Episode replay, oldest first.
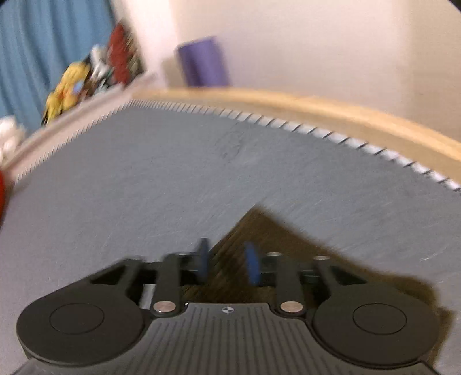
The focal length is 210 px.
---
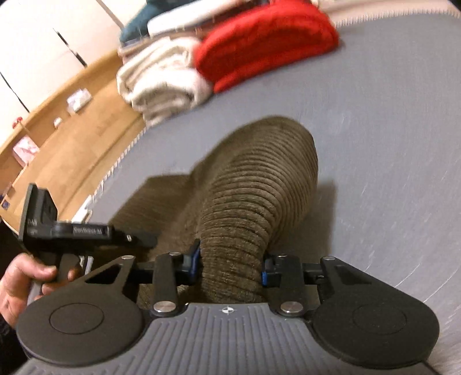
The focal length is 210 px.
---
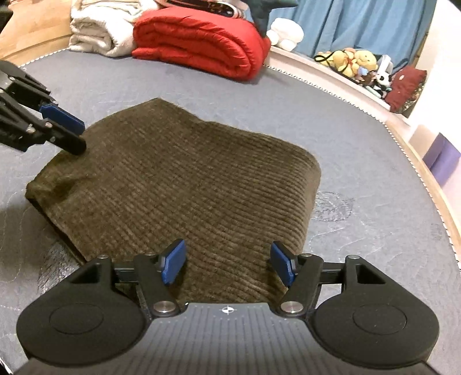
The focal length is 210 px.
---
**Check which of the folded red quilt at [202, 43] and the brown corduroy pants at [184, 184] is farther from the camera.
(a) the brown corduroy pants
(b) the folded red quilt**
b

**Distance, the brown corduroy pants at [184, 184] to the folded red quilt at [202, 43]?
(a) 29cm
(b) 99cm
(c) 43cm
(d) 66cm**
d

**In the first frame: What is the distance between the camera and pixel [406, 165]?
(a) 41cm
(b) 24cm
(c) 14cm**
b

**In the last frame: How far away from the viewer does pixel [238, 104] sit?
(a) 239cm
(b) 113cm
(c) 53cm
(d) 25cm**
c

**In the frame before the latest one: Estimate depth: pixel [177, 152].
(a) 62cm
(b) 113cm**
a

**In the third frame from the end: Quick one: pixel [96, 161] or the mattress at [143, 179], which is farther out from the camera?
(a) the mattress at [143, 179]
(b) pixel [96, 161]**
b

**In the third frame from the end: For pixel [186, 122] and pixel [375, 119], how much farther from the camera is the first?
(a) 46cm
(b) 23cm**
b

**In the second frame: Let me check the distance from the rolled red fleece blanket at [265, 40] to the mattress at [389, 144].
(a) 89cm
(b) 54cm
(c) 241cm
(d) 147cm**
b

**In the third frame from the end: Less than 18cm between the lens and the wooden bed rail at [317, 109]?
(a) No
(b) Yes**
a

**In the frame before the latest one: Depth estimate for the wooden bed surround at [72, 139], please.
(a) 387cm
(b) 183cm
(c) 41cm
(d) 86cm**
d

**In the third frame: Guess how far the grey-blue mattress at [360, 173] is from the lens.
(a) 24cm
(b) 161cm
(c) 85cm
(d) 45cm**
d

